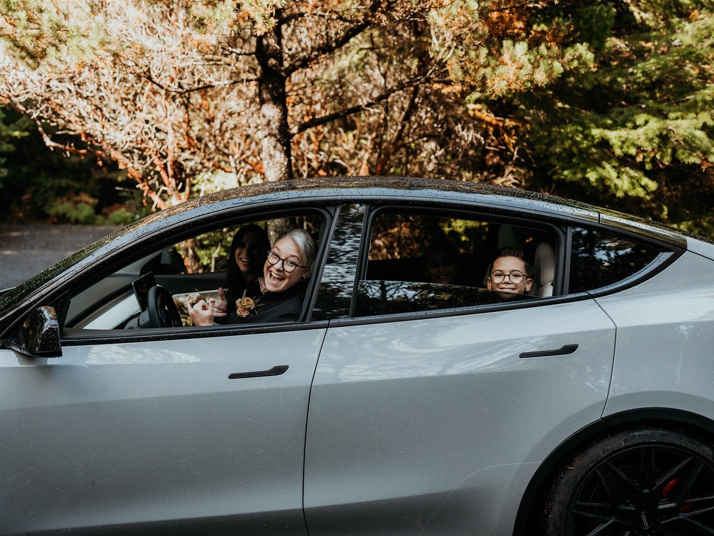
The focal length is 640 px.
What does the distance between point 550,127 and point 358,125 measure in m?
2.59

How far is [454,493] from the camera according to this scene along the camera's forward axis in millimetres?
2367

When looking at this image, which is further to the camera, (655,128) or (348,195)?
(655,128)

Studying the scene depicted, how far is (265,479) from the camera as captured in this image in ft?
7.65

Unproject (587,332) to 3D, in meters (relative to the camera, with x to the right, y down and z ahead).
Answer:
(0.83, 0.23, 2.33)

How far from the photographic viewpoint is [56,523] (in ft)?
7.71

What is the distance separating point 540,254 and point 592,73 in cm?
489

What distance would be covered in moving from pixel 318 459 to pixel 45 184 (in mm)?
21553

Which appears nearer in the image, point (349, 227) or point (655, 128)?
point (349, 227)

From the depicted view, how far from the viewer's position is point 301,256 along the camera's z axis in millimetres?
2959

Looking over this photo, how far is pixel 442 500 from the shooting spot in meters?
2.37

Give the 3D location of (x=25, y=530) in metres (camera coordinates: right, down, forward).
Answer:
(-1.22, 0.97, 2.36)

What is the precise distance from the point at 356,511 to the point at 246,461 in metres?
0.44

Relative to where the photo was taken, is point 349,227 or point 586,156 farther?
point 586,156

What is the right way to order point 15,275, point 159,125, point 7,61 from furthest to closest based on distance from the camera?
point 15,275, point 159,125, point 7,61

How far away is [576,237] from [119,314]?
8.02ft

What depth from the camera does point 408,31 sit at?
24.6 feet

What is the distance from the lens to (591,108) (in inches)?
298

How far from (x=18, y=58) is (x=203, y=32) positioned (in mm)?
1468

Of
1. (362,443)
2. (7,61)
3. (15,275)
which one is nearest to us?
(362,443)

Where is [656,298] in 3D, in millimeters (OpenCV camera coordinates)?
(1102, 111, 2392)

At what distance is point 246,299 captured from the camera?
276cm

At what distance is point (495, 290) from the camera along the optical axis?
8.23ft
